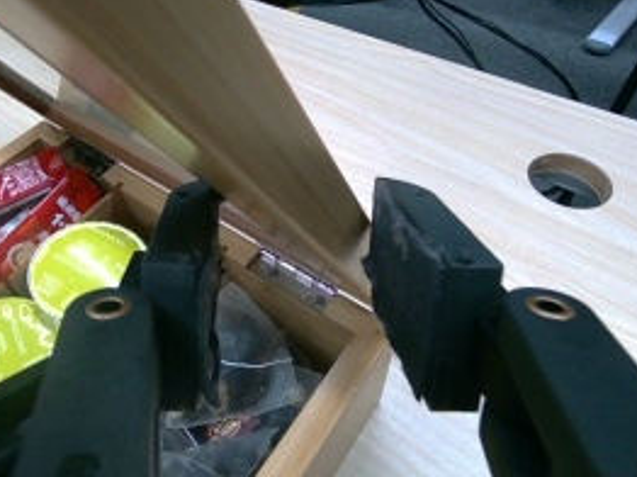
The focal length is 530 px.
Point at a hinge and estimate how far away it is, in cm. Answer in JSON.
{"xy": [278, 271], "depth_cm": 22.3}
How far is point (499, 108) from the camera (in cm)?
39.6
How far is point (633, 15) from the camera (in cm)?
152.1
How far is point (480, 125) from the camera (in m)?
0.384
